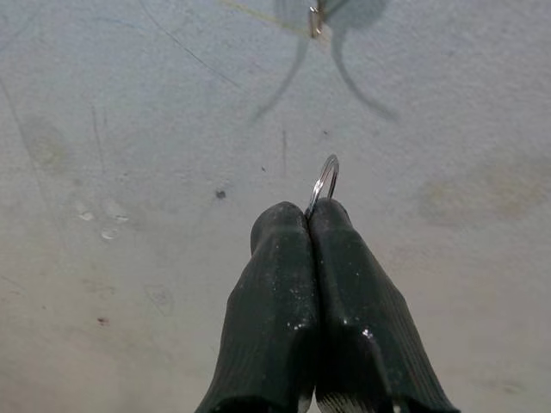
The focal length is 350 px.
What is the depth value of pixel (423, 206)?
8.6 inches.
Distance of pixel (436, 237) relative to pixel (228, 320)?
7.8 inches.
Pixel (358, 64) vs pixel (74, 342): is the first one nearer the camera?
Yes.
Guess how far pixel (374, 100) is from the lens.
7.9 inches.
what is distance of pixel (436, 237) to the camera
8.9 inches.
What distance is there between pixel (374, 100) and pixel (423, 206)?
2.9 inches.
How long would a straight line from pixel (85, 140) to pixel (358, 64) be?
8.7 inches.
Range to pixel (228, 320)?
2.4 inches.
